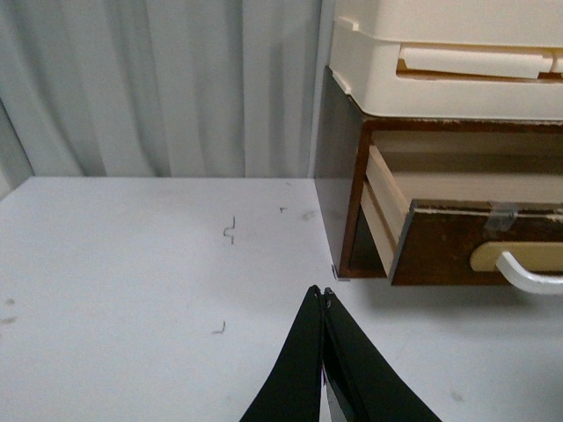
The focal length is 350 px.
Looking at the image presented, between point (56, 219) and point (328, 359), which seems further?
point (56, 219)

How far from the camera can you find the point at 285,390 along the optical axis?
0.063 meters

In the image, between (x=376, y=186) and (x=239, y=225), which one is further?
(x=239, y=225)

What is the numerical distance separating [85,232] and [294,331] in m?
0.552

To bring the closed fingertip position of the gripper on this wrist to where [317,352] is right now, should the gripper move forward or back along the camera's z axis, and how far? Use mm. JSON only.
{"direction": "back", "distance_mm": 29}

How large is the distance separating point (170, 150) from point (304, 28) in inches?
12.40

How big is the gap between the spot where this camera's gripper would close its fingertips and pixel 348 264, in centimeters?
35.1

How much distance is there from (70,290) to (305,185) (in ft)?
1.377

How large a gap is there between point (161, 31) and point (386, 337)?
20.94 inches

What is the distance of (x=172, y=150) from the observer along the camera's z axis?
650mm

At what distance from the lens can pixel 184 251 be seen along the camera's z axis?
0.508 metres

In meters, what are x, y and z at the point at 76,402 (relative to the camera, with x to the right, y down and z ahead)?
(-0.193, 0.175, 0.327)

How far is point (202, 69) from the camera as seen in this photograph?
1.867 feet

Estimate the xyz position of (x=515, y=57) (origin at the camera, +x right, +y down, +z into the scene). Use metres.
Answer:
(0.213, -0.145, 0.317)

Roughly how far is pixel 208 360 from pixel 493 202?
0.982 feet

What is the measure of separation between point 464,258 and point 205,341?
272 millimetres

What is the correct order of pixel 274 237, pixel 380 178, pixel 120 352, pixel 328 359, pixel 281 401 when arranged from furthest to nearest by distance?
1. pixel 274 237
2. pixel 120 352
3. pixel 380 178
4. pixel 328 359
5. pixel 281 401

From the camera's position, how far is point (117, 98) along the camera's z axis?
0.585 metres

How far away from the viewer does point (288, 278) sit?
0.462 metres

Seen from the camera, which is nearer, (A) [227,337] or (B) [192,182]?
(A) [227,337]

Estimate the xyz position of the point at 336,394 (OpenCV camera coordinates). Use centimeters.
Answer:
(1.2, 4.0, 7.8)

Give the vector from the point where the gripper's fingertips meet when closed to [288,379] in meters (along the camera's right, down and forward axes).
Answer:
(-0.007, 0.009, -0.036)

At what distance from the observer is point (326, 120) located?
1.786 feet

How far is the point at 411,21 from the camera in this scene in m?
0.298

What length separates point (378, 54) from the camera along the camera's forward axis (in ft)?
1.041

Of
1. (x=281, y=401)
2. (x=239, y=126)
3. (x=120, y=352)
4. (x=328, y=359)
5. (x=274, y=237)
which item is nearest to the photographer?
(x=281, y=401)

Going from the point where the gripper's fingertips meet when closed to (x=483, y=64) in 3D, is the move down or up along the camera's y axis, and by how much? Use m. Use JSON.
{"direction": "up", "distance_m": 0.161}
